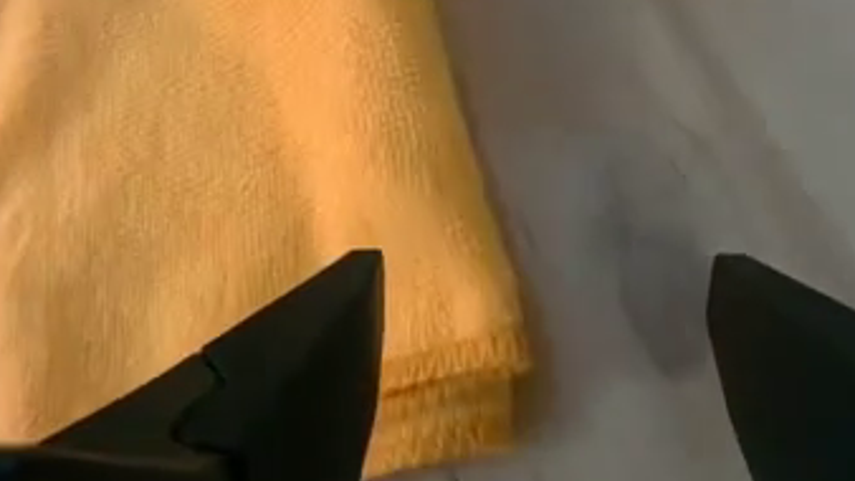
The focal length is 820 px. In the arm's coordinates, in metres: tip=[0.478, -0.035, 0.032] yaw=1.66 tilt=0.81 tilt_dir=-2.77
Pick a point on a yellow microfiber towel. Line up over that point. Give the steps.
Yellow microfiber towel: at (31, 155)
Where the gripper would land: (613, 351)
Error right in the picture: about -0.130 m
Error up in the picture: about 0.049 m
Picture right, in the arm's axes = (cos(yaw), sin(yaw)) = (cos(1.66), sin(1.66)) = (-0.089, 0.996)
Picture up, in the arm's axes = (-sin(yaw), cos(yaw)) = (-0.996, -0.089)
Move = error right * picture right + error up * picture up = -0.130 * (-0.089, 0.996) + 0.049 * (-0.996, -0.089) = (-0.037, -0.134) m
New position = tip + move = (0.478, -0.035) + (-0.037, -0.134) = (0.441, -0.169) m
Length of the move = sqrt((-0.037)^2 + (-0.134)^2) = 0.139 m
Lined up to begin with (within 0.02 m)? 0.139 >= 0.02, so no
